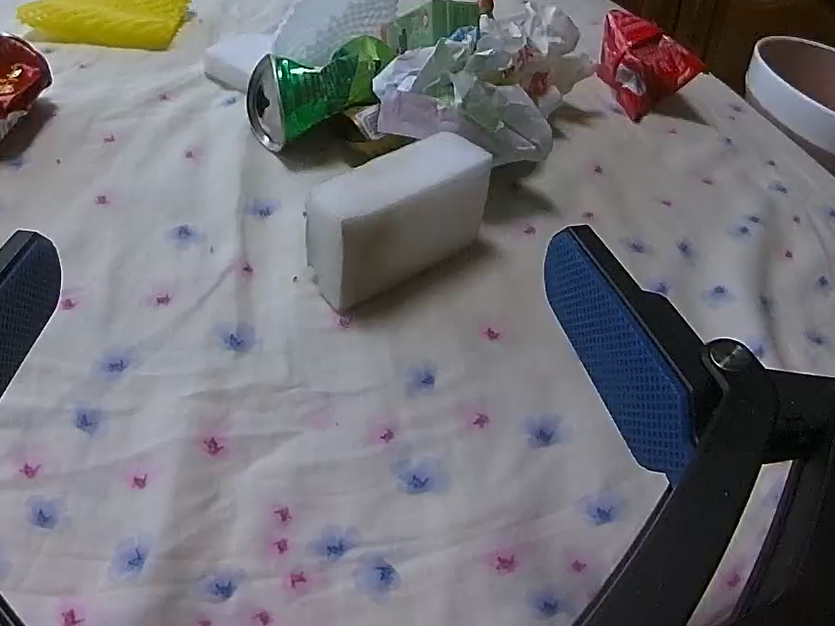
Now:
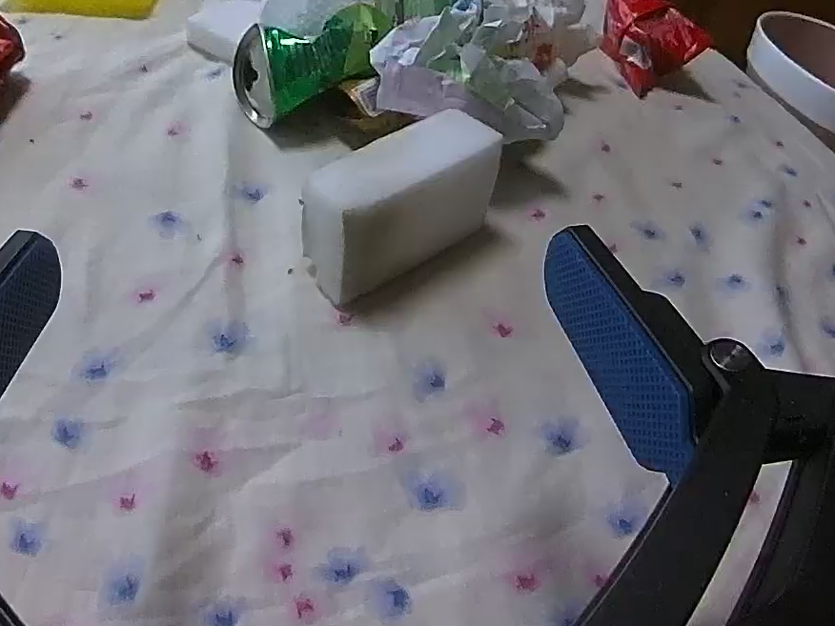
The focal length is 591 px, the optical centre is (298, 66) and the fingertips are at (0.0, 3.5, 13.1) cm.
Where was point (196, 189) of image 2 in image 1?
[211, 205]
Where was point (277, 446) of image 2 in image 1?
[279, 433]
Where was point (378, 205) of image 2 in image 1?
[374, 216]
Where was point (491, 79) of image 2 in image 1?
[482, 104]
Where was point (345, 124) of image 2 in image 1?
[349, 147]
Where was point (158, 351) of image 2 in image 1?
[172, 349]
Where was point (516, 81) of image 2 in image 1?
[506, 106]
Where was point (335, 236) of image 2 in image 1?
[334, 246]
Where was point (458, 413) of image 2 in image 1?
[447, 409]
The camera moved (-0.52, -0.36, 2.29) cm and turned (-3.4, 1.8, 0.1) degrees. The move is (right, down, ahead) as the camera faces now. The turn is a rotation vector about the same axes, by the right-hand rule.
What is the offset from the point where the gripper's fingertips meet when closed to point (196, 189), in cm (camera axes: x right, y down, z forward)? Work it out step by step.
In image 1: (211, 205)
Lens distortion: too large to triangulate
Estimated depth ≈ 26.3 cm
Right of the camera ≈ -4.7 cm
Down from the camera ≈ 5.6 cm
Offset = (right, down, depth) − fingertips = (-4.7, 5.6, 26.3) − (0.0, 3.5, 13.1) = (-4.7, 2.1, 13.2) cm
Is that point where the fingertips would close? no
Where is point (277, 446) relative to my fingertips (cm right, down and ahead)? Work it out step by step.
In image 1: (279, 433)
Lens distortion: large, but it has little effect on this depth
With the camera's turn undone = (279, 433) rotated by (3.4, -1.8, -0.1) degrees = (262, 387)
Parallax in y = 387 − 446 = -59 px
Pixels from centre = 387 − 66 = 321 px
Depth = (focal length × move down − pixels from centre × move ahead) / parallax = (591 × (-0.36) − 321 × 2.29) / (-59) = (-212.76 − 735.09) / (-59) = -947.85 / (-59) = 16.1 cm
Right of the camera ≈ -0.7 cm
Down from the camera ≈ 12.2 cm
Offset = (right, down, depth) − fingertips = (-0.7, 12.2, 16.1) − (0.0, 3.5, 13.1) = (-0.7, 8.7, 3.0) cm
Is that point where the fingertips would close? no
